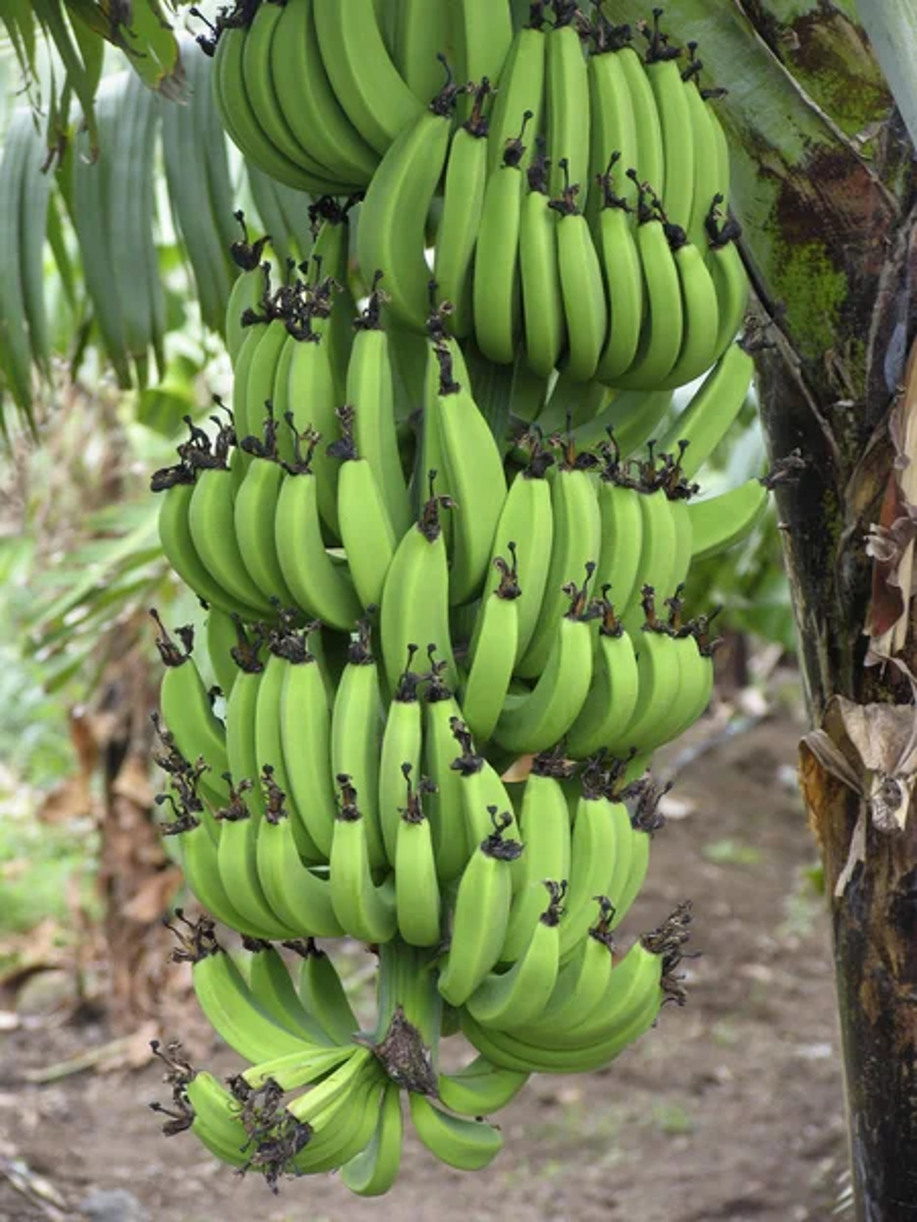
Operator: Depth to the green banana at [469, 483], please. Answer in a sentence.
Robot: Seen from the camera, the green banana at [469, 483] lies at a depth of 4.8 feet.
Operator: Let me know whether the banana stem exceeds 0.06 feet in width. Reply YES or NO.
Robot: YES
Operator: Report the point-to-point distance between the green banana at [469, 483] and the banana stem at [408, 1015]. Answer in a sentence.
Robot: The distance of the green banana at [469, 483] from the banana stem at [408, 1015] is about 1.2 feet.
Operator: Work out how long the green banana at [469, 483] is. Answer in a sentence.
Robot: From one end to the other, the green banana at [469, 483] is roughly 0.6 feet.
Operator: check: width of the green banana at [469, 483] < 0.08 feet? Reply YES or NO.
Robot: NO
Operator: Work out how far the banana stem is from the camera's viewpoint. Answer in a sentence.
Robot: The banana stem is at a depth of 4.7 feet.
